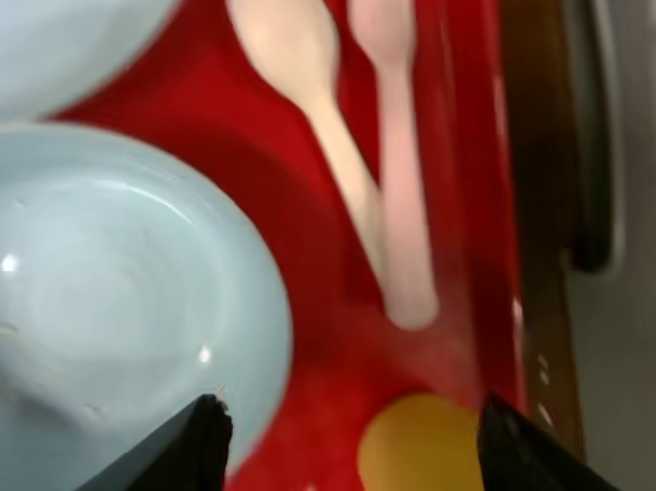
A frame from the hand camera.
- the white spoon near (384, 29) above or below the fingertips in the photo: Above
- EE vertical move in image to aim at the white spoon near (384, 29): Up
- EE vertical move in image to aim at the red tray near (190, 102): Up
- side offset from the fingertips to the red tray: Left 56 mm
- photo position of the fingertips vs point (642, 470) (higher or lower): Higher
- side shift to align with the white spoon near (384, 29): Right 12 mm
